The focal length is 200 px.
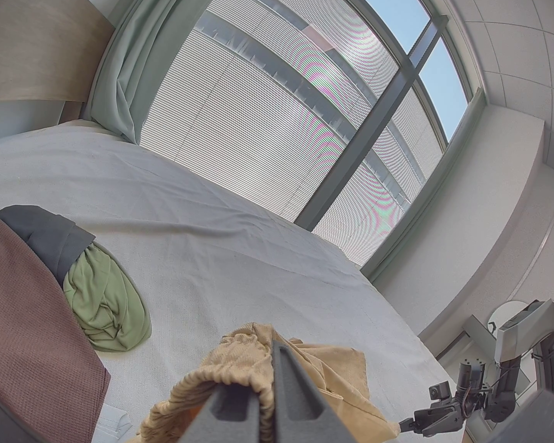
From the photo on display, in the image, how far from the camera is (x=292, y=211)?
5.072 feet

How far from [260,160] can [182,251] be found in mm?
978

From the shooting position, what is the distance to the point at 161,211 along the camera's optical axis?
18.24 inches

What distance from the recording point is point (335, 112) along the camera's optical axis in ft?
4.252

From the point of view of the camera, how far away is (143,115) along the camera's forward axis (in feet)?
2.580

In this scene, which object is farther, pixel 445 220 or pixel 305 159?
pixel 445 220

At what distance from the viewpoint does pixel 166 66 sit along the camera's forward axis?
28.23 inches

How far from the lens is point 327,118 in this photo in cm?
129.7

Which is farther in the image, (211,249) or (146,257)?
(211,249)

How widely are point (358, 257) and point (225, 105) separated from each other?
176.3cm

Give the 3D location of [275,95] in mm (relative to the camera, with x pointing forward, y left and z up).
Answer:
(1086, 2, 749)

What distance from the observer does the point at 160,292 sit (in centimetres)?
26.7

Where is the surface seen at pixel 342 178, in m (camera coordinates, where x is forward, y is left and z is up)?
(1.433, -0.480, 0.319)

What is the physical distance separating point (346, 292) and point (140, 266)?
2.501 ft

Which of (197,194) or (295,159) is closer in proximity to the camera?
(197,194)

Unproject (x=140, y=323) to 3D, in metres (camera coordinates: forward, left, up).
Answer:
(0.185, 0.161, -0.119)

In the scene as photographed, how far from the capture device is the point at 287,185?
1417mm

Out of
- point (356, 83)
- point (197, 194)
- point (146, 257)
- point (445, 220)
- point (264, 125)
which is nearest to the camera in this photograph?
point (146, 257)

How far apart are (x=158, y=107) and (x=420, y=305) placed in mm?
2482

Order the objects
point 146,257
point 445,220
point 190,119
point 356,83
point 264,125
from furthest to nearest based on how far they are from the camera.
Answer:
point 445,220
point 356,83
point 264,125
point 190,119
point 146,257

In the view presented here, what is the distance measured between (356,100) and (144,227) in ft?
5.187

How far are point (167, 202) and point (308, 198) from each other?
1.175 m

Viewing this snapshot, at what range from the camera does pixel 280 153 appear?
127.9cm
